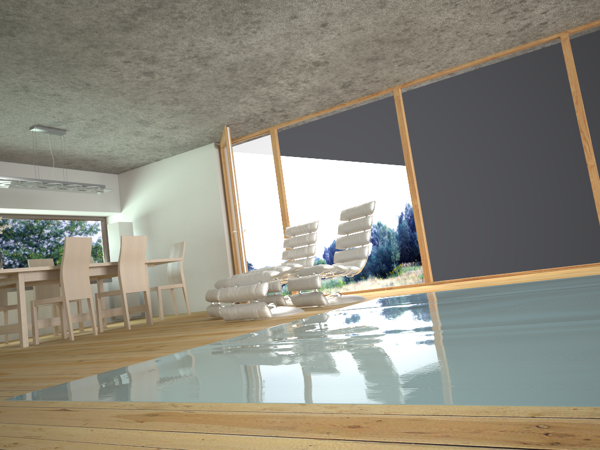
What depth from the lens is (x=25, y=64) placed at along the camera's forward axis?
4.53m

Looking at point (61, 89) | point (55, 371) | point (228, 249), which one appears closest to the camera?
point (55, 371)

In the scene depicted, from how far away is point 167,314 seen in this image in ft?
26.7

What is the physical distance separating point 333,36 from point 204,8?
1.31m

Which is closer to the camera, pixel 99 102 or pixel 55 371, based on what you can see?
pixel 55 371

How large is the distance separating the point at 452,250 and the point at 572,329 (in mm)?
4263

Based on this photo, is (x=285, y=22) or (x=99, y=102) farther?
(x=99, y=102)

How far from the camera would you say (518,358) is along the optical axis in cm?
145

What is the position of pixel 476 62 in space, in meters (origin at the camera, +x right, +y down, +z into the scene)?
(2.00, -1.67, 5.90)

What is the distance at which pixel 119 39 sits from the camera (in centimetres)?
432

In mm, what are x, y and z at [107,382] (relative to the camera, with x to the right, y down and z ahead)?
(-755, 681, 2037)

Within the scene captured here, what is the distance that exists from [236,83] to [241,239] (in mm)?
2109

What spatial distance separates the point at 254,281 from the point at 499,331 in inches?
107

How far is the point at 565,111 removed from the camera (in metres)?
5.41

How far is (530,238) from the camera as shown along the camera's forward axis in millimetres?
5544

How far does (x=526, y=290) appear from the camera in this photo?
355 cm

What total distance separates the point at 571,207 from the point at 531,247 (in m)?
0.57

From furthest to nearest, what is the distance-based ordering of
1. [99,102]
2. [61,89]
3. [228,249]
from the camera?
[228,249], [99,102], [61,89]

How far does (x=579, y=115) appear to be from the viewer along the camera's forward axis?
5.33m

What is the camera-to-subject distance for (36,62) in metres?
4.52

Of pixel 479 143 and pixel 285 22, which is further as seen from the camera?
pixel 479 143

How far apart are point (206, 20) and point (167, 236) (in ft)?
15.2

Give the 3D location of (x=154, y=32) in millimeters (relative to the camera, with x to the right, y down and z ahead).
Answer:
(-1200, -1458, 4282)
